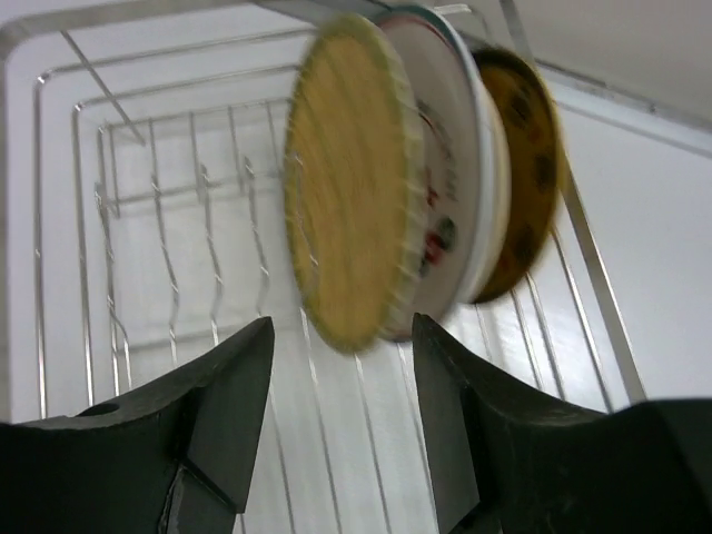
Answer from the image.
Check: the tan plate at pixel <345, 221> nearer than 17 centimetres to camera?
no
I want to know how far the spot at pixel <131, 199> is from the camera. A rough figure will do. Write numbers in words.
thirty-four centimetres
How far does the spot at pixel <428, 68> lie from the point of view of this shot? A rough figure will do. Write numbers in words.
nineteen centimetres
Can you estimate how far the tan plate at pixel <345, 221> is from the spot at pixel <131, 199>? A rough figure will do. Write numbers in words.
twenty centimetres
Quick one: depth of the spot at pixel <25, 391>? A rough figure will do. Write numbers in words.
thirty-one centimetres
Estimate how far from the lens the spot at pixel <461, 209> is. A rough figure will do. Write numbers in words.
nineteen centimetres
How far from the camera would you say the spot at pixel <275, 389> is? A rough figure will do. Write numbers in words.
thirty-one centimetres
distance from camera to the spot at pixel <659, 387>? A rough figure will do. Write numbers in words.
thirty-two centimetres
